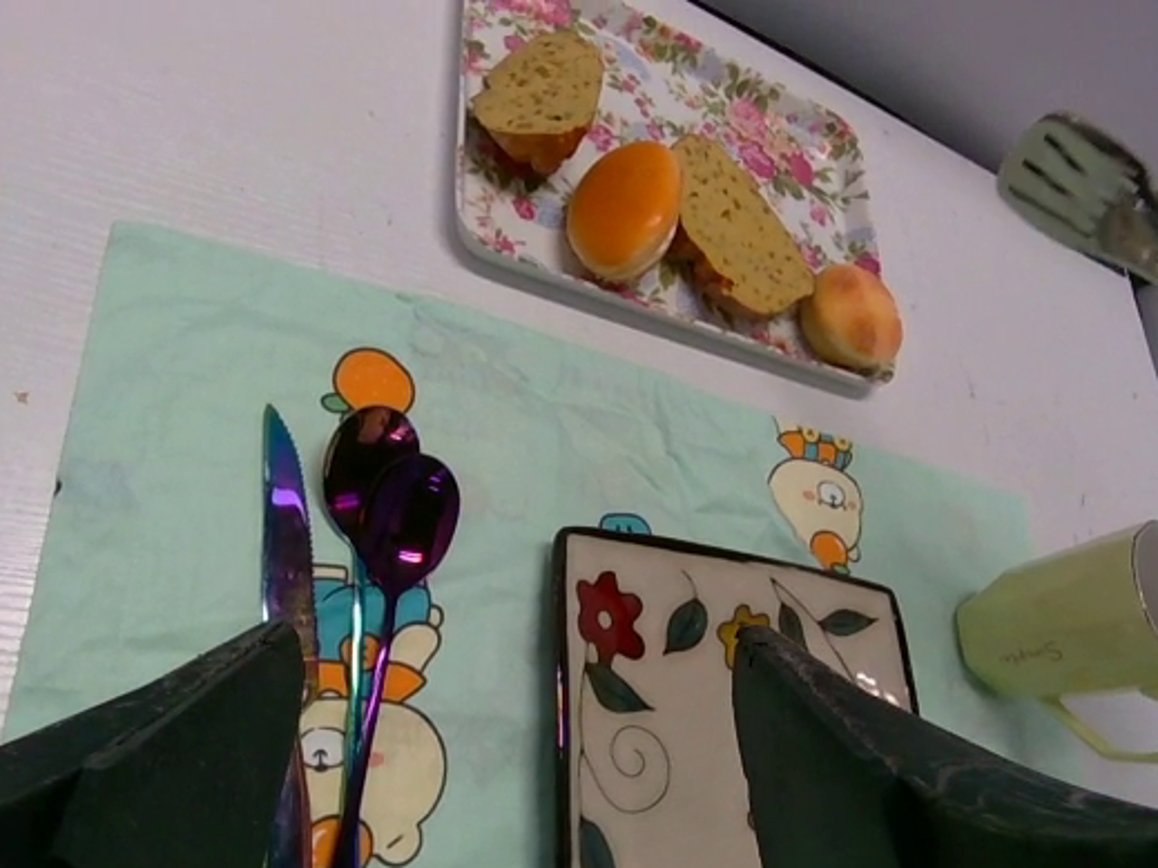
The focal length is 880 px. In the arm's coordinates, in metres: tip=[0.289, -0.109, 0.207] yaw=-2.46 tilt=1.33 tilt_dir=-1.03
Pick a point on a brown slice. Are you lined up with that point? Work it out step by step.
Brown slice: pixel (534, 105)
Spot straight below the gripper: (248, 780)
Error right in the picture ≈ 0.080 m
Error up in the picture ≈ 0.322 m
Picture right, in the arm's axes = (cos(yaw), sin(yaw)) = (cos(-2.46), sin(-2.46)) = (-0.777, -0.630)
Picture up, in the arm's axes = (-sin(yaw), cos(yaw)) = (0.630, -0.777)
Move = error right * picture right + error up * picture up = 0.080 * (-0.777, -0.630) + 0.322 * (0.630, -0.777) = (0.141, -0.301) m
Target = tip + move = (0.289, -0.109) + (0.141, -0.301) = (0.430, -0.410) m
Distance to move = sqrt(0.141^2 + (-0.301)^2) = 0.332 m
Lined up (within 0.02 m)? 0.332 >= 0.02, so no
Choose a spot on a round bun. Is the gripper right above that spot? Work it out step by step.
Round bun: pixel (623, 206)
Spot straight below the gripper: (248, 780)
Error right in the picture ≈ 0.125 m
Error up in the picture ≈ 0.273 m
Picture right, in the arm's axes = (cos(yaw), sin(yaw)) = (cos(-2.46), sin(-2.46)) = (-0.777, -0.630)
Picture up, in the arm's axes = (-sin(yaw), cos(yaw)) = (0.630, -0.777)
Move = error right * picture right + error up * picture up = 0.125 * (-0.777, -0.630) + 0.273 * (0.630, -0.777) = (0.075, -0.291) m
Target = tip + move = (0.289, -0.109) + (0.075, -0.291) = (0.364, -0.400) m
Distance to move = sqrt(0.075^2 + (-0.291)^2) = 0.301 m
Lined up (within 0.02 m)? 0.301 >= 0.02, so no
